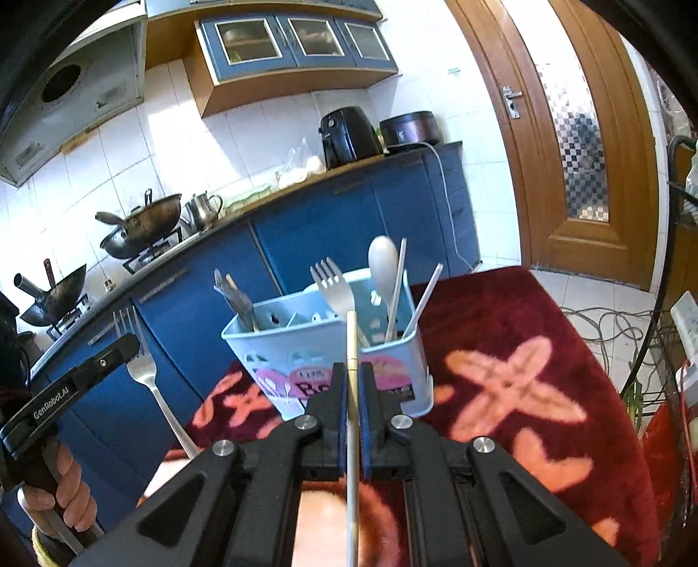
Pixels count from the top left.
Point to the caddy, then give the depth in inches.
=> column 323, row 349, 8.8 in
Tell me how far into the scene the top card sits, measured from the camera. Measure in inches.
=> not in this picture
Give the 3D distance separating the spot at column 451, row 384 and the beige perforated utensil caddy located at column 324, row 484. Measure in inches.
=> no beige perforated utensil caddy in this image
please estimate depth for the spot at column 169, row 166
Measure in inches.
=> 33.2 in
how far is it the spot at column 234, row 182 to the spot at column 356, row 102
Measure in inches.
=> 38.0 in
